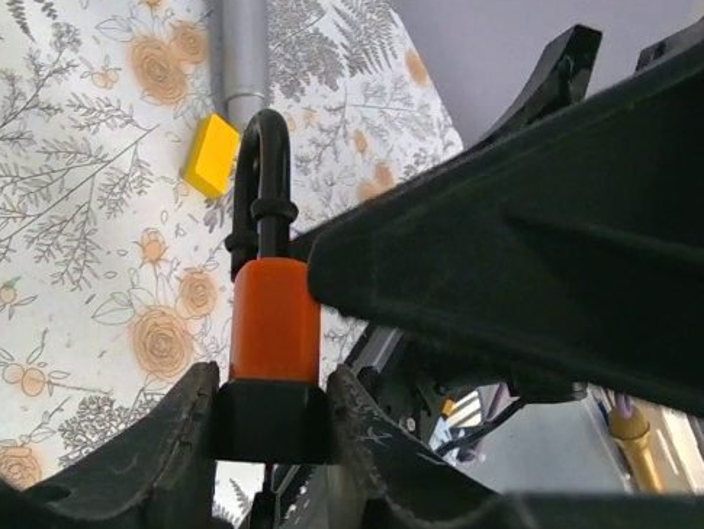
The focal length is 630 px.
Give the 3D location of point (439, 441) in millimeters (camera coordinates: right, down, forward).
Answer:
(72, 148, 529)

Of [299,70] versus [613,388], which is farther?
[299,70]

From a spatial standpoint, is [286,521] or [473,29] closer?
[286,521]

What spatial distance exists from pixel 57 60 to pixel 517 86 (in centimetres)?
52.7

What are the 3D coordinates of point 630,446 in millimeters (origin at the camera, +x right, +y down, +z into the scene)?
(368, 244, 863)

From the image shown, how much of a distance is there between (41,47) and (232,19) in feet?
0.47

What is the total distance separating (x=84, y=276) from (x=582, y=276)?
0.26m

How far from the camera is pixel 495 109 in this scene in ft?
2.43

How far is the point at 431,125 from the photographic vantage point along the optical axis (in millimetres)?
681

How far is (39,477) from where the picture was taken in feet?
0.85

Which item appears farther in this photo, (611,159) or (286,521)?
(286,521)

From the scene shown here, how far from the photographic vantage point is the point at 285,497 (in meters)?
0.38

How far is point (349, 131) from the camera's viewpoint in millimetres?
545

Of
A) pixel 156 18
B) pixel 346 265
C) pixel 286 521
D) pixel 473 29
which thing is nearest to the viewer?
pixel 346 265

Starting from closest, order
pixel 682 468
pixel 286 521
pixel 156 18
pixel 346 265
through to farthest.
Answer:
pixel 346 265 < pixel 286 521 < pixel 156 18 < pixel 682 468

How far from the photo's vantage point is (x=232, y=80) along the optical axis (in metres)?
0.41

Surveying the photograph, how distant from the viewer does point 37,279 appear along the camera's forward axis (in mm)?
283

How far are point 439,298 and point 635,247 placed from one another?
3.3 cm

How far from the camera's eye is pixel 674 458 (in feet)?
3.00

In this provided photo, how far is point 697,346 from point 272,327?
0.247 ft

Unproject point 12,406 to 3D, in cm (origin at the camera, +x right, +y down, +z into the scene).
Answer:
(-15.1, 6.3, 25.8)

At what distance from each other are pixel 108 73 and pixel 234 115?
8.7 centimetres

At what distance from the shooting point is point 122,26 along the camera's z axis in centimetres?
36.9
